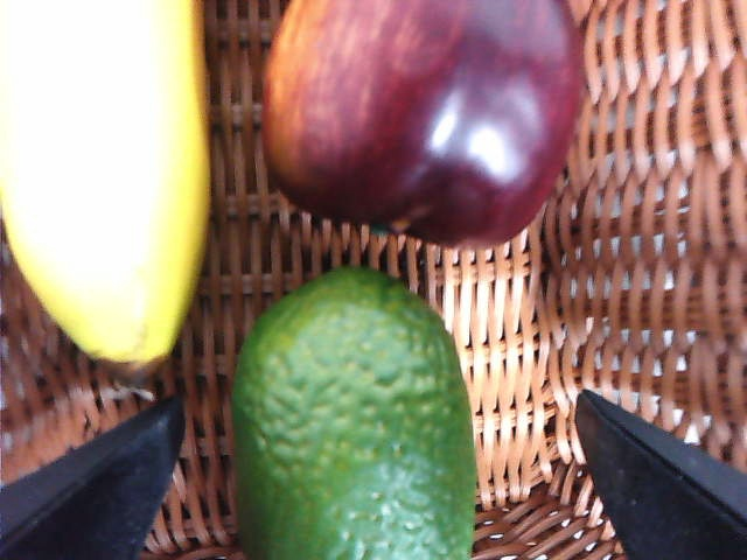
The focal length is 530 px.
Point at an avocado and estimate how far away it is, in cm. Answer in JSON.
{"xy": [354, 443], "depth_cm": 10.1}
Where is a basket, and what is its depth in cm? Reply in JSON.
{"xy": [615, 298], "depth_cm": 13.6}
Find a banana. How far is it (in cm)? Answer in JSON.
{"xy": [105, 162], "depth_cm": 10.2}
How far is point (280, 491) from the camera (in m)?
0.103
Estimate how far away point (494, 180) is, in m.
0.101
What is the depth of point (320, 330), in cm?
10.4
